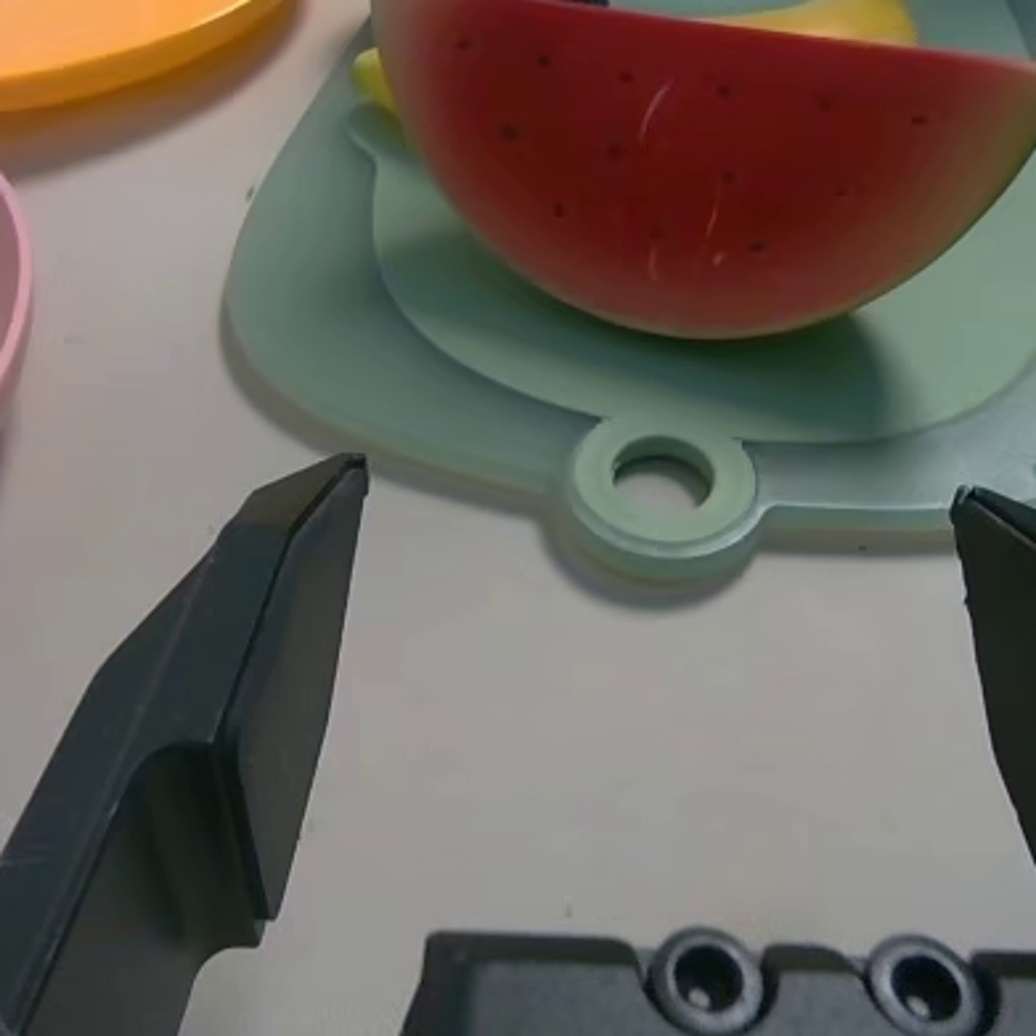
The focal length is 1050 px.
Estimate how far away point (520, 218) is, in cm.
22.1
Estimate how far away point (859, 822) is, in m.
0.166
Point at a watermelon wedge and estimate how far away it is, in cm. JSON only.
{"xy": [692, 178], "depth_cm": 20.4}
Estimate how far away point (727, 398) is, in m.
0.219
